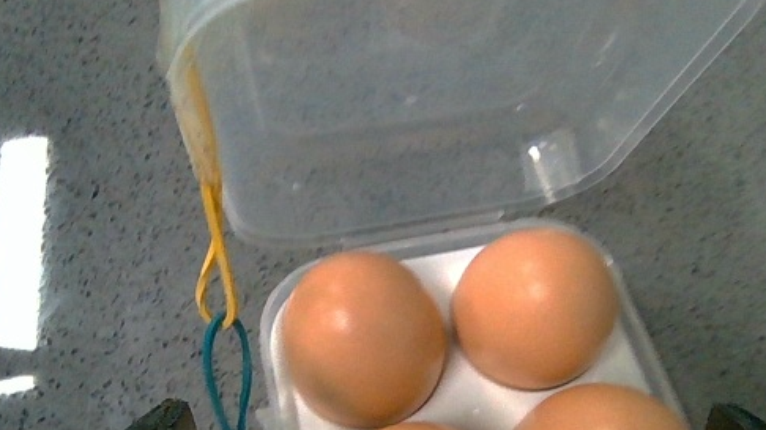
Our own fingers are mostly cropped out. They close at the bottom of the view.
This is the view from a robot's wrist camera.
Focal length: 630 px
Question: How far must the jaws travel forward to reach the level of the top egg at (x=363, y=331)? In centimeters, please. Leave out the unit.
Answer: 4

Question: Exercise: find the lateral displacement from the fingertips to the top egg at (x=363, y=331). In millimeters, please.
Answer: 13 left

